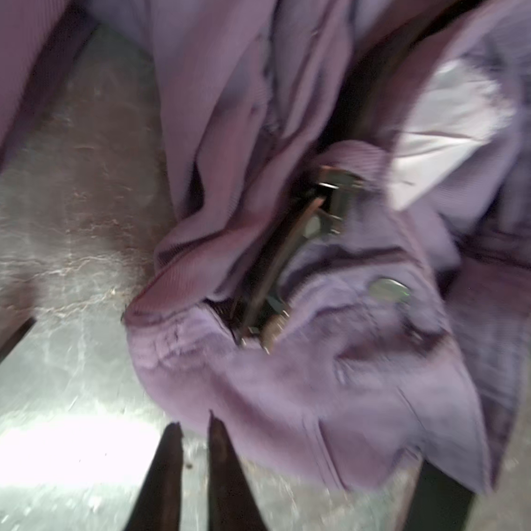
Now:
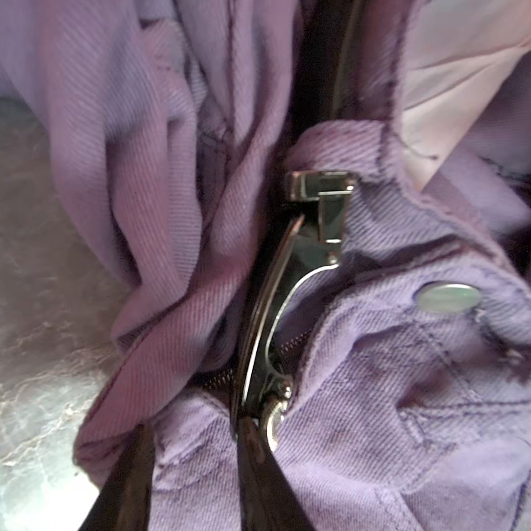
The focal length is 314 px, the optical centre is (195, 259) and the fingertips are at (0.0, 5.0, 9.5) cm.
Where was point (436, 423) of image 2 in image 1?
[357, 372]
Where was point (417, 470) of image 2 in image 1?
[336, 403]
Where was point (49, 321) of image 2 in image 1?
[117, 220]
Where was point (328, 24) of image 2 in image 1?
[362, 81]
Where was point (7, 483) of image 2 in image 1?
[54, 329]
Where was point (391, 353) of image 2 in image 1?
[341, 322]
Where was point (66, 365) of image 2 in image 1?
[120, 256]
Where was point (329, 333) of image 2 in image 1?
[303, 297]
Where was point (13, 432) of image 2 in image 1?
[69, 292]
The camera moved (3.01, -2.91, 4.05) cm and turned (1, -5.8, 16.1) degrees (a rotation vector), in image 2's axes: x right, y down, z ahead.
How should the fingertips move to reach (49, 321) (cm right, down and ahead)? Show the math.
Match in image 1: (117, 220)
Lens distortion: small
Corrected for the turn = (117, 220) rotated by (-1, 5.8, -16.1) degrees = (143, 244)
Shift in x = 143 - 49 = 94 px
Pixels from centre = 143 - 195 = -52 px
Depth = (focal length * move right - pixels from centre * move ahead) / shift = (314 * 3.01 - (-52) * 4.05) / 94 = (945.14 - (-210.6)) / 94 = 1155.74 / 94 = 12.3 cm
Right of the camera ≈ -5.8 cm
Down from the camera ≈ 2.3 cm
Offset = (right, down, depth) - fingertips = (-5.8, 2.3, 12.3) - (0.0, 5.0, 9.5) = (-5.8, -2.7, 2.8) cm
If I closed now, would that point be between the fingertips? no
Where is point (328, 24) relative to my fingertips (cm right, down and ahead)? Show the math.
Match in image 1: (362, 81)
Lens distortion: small, but non-square pixels can throw off triangulation
Depth ≈ 9.4 cm
Right of the camera ≈ 4.0 cm
Down from the camera ≈ -6.6 cm
Offset = (right, down, depth) - fingertips = (4.0, -6.6, 9.4) - (0.0, 5.0, 9.5) = (4.0, -11.6, -0.1) cm
If I closed now, would that point be between the fingertips? no
